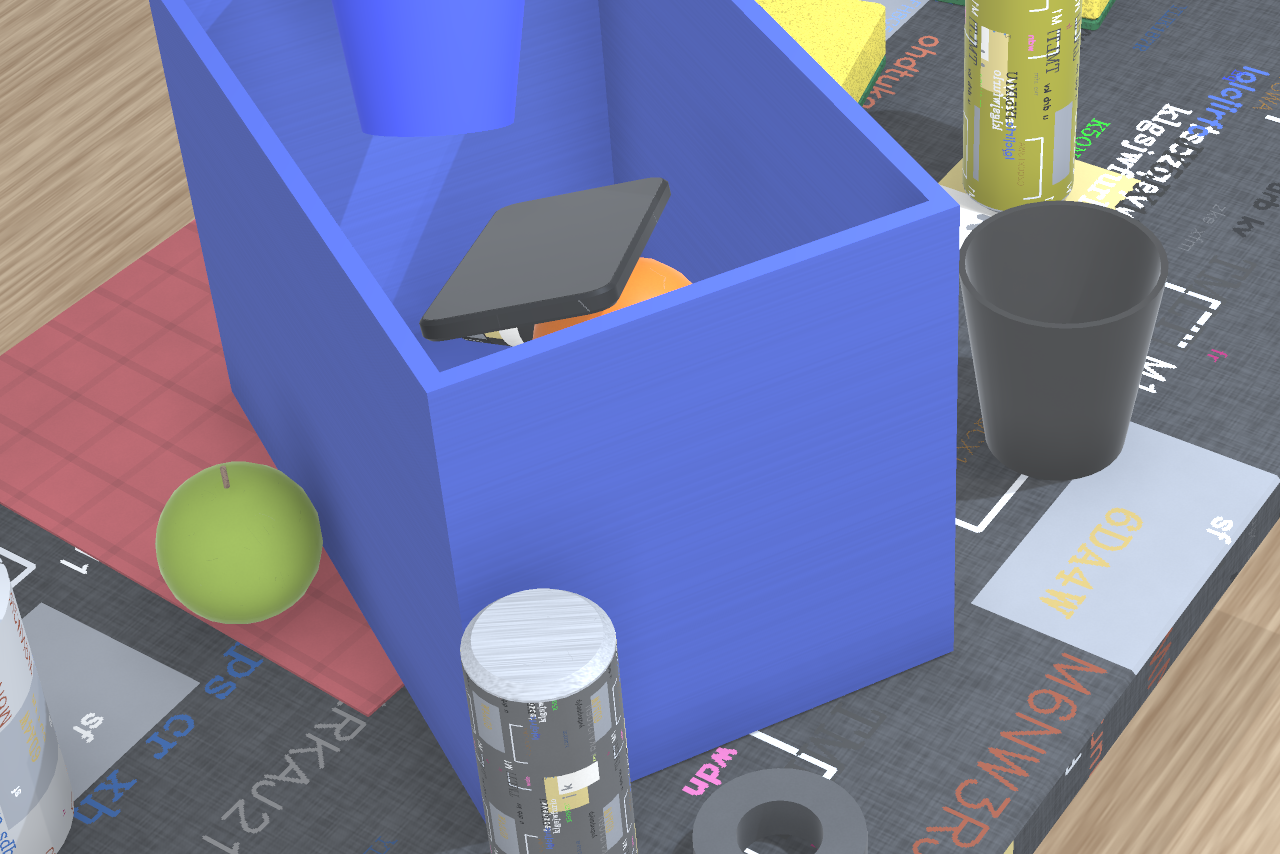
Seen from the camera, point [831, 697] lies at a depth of 107.8 cm.
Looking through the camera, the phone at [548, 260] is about 103.4 cm away.
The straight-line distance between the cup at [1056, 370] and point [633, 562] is 22.9 cm.
